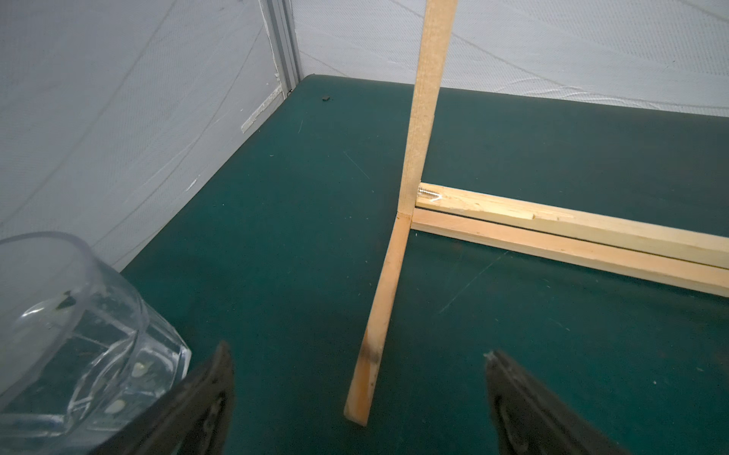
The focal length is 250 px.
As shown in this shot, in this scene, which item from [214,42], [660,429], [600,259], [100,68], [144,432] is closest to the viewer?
[144,432]

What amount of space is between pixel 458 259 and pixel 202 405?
0.17m

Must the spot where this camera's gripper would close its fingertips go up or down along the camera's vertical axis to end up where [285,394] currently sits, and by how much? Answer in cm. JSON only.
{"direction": "down", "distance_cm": 4.3}

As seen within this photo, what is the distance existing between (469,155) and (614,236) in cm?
14.3

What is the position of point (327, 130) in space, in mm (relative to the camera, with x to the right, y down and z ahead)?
(-41, -104, 315)

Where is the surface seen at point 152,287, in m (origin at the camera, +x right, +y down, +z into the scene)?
(-0.157, 0.048, 0.192)

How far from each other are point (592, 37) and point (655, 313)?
0.31 metres

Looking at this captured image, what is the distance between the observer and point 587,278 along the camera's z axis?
181 millimetres

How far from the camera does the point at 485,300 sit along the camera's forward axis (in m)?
0.17

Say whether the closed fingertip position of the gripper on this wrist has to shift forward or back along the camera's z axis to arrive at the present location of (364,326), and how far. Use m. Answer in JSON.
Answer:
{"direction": "forward", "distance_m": 0.073}

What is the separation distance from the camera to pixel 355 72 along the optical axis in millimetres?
415

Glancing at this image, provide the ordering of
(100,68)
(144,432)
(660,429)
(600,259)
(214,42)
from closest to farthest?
1. (144,432)
2. (660,429)
3. (600,259)
4. (100,68)
5. (214,42)

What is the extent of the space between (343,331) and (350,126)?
233 mm

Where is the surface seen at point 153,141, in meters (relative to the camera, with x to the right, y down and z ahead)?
(-0.214, -0.076, 0.264)

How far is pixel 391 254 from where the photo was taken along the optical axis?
0.17 m

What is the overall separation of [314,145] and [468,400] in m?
0.26

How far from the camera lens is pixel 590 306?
16.9cm

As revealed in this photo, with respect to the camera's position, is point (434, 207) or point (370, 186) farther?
point (370, 186)

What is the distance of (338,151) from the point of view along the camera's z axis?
287 mm

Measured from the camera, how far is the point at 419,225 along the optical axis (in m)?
0.20

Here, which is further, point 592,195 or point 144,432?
point 592,195

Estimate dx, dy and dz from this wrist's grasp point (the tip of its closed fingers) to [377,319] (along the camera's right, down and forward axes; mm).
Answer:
(9, 3, 52)

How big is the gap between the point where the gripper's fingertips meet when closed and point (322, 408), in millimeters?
69

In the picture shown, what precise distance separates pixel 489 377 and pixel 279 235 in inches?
6.90

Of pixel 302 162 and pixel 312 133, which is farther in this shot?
pixel 312 133

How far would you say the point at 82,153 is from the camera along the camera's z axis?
0.21 m

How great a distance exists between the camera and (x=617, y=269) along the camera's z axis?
176 mm
